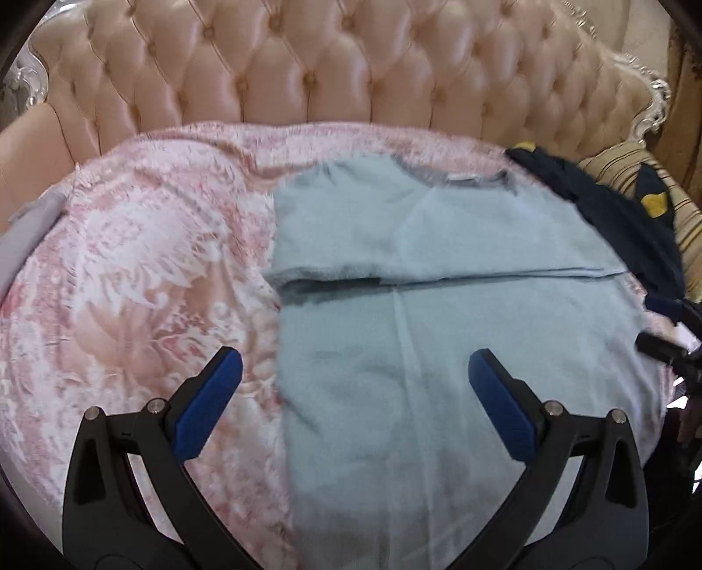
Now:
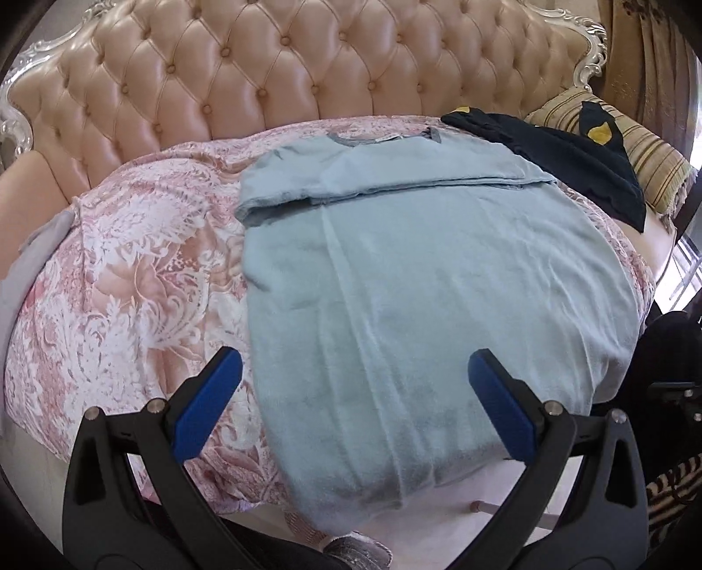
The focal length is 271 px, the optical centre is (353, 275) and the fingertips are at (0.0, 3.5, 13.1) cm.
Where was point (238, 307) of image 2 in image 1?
[269, 430]
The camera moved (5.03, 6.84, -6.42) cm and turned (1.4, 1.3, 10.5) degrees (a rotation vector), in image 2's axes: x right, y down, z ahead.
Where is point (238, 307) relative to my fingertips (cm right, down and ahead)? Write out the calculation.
Match in image 1: (269, 430)
Lens distortion: too large to triangulate
Estimated depth ≈ 17.9 cm
Right of the camera ≈ -8.1 cm
Down from the camera ≈ 2.3 cm
Offset = (right, down, depth) - fingertips = (-8.1, 2.3, 17.9) - (0.0, 3.5, 13.1) = (-8.1, -1.2, 4.8) cm
Would closing now pinch that exact spot? no
